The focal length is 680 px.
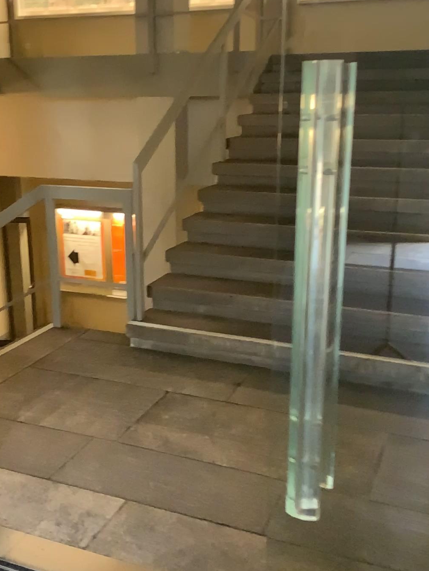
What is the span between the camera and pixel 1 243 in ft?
14.3

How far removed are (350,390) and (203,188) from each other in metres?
2.06

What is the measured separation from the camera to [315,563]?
224cm

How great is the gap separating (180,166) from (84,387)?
74.4 inches

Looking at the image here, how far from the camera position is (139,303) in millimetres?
4054

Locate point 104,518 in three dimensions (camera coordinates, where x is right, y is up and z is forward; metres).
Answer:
(-0.39, -0.83, 2.43)

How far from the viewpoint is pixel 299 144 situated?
6.67 ft

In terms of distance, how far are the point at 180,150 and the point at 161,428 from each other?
2.32 metres

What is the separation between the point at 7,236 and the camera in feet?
14.3

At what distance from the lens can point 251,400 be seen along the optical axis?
11.2 feet

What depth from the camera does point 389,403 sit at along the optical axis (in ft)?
11.0

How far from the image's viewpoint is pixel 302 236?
1801 millimetres

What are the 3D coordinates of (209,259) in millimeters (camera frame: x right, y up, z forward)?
(-31, 172, 4438)

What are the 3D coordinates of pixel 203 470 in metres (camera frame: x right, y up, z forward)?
(-0.05, -0.75, 2.76)

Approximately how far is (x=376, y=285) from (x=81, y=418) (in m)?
1.84

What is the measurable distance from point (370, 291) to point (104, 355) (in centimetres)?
158

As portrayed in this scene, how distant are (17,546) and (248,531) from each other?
78cm

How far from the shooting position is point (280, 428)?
3160 millimetres
